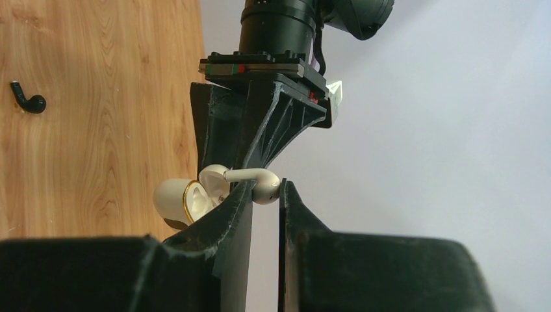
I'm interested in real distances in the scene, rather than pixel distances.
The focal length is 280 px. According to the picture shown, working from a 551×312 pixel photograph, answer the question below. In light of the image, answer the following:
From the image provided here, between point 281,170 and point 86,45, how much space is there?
424mm

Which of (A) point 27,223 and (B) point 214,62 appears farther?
(A) point 27,223

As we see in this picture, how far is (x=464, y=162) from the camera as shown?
1.828 feet

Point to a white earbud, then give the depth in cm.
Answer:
(265, 186), 13.7 cm

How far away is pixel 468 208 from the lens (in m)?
0.549

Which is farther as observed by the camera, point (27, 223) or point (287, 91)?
point (27, 223)

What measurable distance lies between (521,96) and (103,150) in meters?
0.737

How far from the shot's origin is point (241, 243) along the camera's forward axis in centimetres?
9.2

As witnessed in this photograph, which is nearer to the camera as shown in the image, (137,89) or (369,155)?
(137,89)

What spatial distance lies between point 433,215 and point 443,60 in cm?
32.3

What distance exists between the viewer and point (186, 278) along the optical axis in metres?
0.048

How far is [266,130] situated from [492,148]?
1.862 feet

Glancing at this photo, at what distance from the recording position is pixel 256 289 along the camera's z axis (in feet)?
2.063

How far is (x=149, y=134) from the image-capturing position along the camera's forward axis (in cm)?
43.3

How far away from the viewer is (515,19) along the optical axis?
557mm

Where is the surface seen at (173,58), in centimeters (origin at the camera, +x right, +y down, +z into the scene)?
(-19.4, -18.8, 54.1)

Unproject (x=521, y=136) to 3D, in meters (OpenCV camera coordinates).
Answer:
(0.487, -0.034, 0.540)

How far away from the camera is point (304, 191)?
623 millimetres
